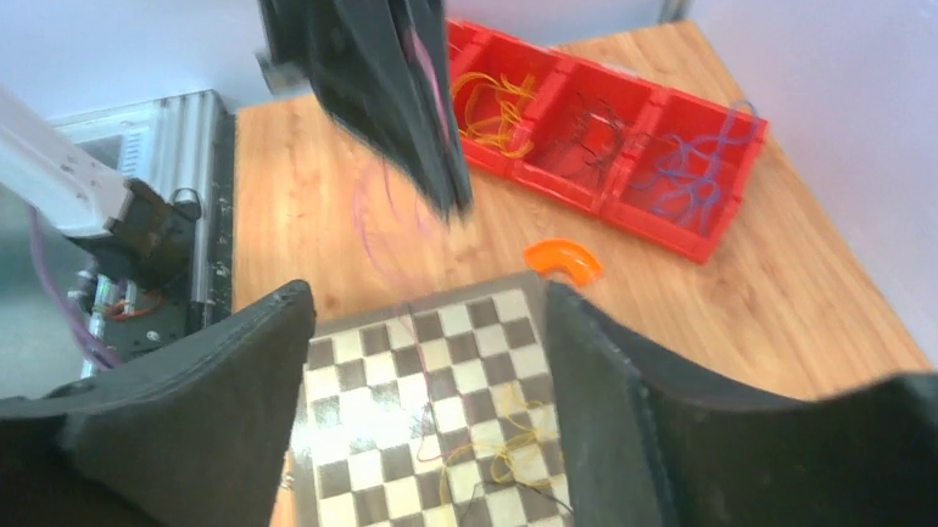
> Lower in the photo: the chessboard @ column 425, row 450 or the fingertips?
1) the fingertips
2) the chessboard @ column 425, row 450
2
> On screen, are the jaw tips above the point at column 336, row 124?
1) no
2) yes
1
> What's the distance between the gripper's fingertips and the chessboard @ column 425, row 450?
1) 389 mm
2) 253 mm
1
